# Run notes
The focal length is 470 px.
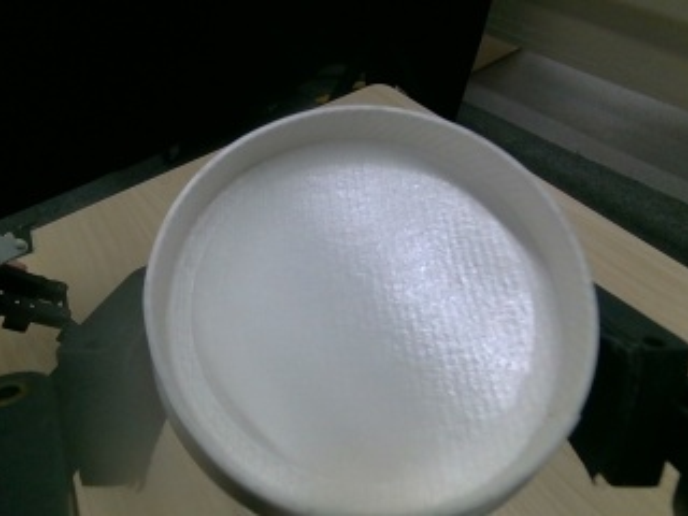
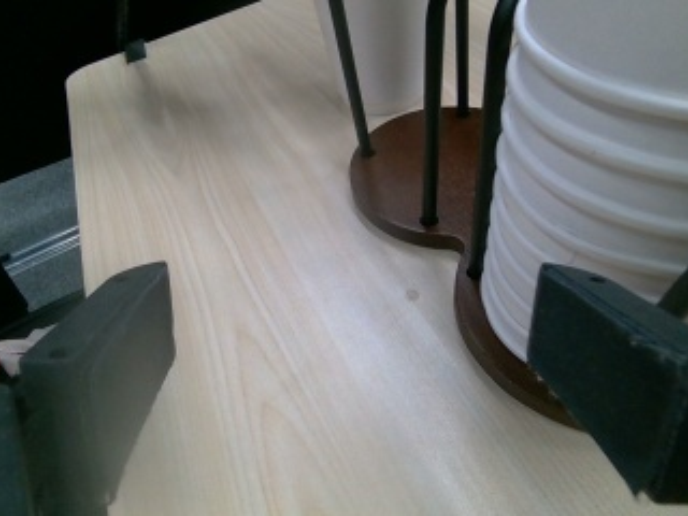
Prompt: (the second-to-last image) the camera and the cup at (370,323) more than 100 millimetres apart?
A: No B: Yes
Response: A

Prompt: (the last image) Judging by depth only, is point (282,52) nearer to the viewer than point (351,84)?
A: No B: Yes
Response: A

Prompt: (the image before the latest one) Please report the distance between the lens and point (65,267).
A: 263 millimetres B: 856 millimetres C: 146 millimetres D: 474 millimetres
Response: D

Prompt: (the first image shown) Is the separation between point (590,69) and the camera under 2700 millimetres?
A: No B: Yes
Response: B

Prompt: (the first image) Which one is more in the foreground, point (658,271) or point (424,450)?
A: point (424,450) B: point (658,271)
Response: A

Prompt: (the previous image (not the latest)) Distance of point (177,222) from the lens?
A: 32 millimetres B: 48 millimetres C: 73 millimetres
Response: C

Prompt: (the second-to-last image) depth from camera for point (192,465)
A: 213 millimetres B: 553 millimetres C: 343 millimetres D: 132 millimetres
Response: C

